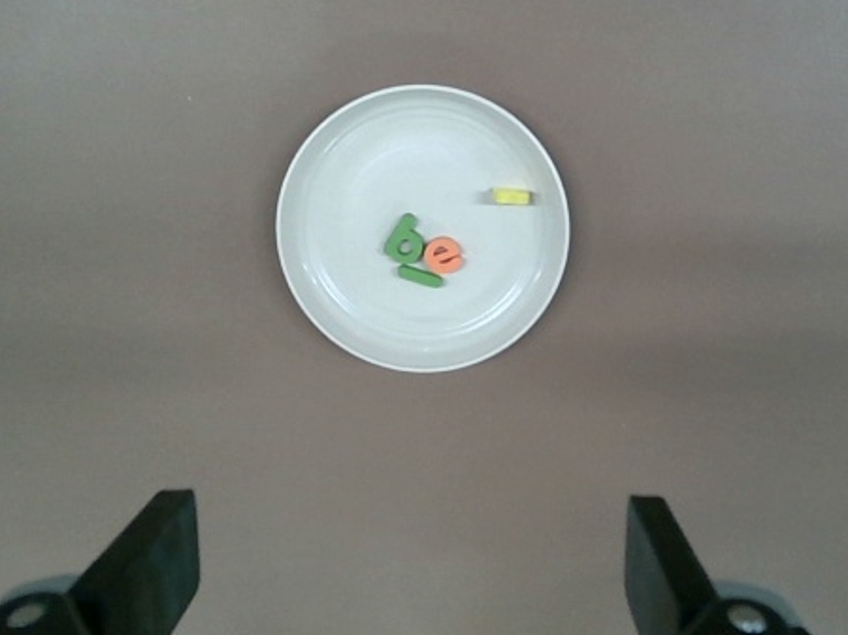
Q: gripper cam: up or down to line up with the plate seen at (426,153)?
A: Up.
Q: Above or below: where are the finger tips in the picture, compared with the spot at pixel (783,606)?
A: Above.
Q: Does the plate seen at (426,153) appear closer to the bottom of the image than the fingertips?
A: No.
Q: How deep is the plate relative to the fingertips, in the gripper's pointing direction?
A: ~34.7 cm.
